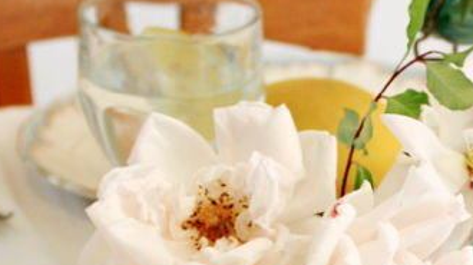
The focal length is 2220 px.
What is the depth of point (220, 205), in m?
0.74
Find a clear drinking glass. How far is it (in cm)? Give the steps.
Pixel: (164, 58)
Edge pixels: (78, 86), (260, 25)
Size in pixels = √((260 - 78)² + (86 - 25)²) = 192 px
Real size ≈ 9.1 cm
Distance from the camera = focal length · real size / size in pixels = 2220 · 9.1 / 192 = 105.2 cm
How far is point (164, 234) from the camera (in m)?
0.74
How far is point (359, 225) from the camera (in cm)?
72.4
